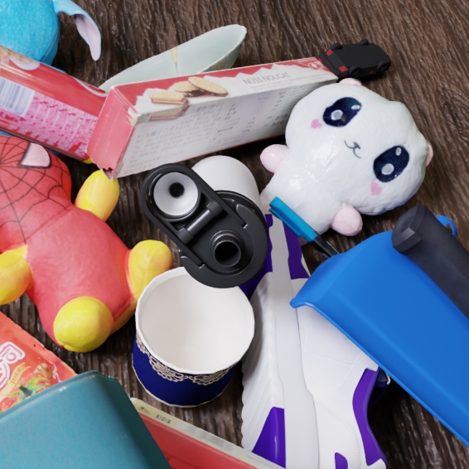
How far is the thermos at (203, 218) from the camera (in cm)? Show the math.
Opposite edges: (168, 164), (251, 279)
Actual size across the line of sight ≈ 11.1 cm
Size in pixels = √((251 − 168)² + (279 − 164)²) = 142 px
Focal length ≈ 760 px
Distance from the camera = focal length × actual size ÷ size in pixels = 760 × 11.1 ÷ 142 = 59.4 cm
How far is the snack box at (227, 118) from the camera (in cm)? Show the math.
Opposite edges: (88, 141), (337, 78)
Actual size across the line of sight ≈ 23.4 cm
Size in pixels = √((337 − 88)² + (141 − 78)²) = 257 px
Distance from the camera = focal length × actual size ÷ size in pixels = 760 × 23.4 ÷ 257 = 69.2 cm
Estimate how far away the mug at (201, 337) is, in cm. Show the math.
Opposite edges: (182, 267), (182, 407)
Actual size across the line of sight ≈ 10.8 cm
Size in pixels = 407 − 267 = 140 px
Distance from the camera = focal length × actual size ÷ size in pixels = 760 × 10.8 ÷ 140 = 58.6 cm
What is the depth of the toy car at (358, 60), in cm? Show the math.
Opposite edges: (323, 65), (389, 56)
Actual size across the line of sight ≈ 7.4 cm
Size in pixels = √((389 − 323)² + (65 − 56)²) = 67 px
Distance from the camera = focal length × actual size ÷ size in pixels = 760 × 7.4 ÷ 67 = 83.9 cm
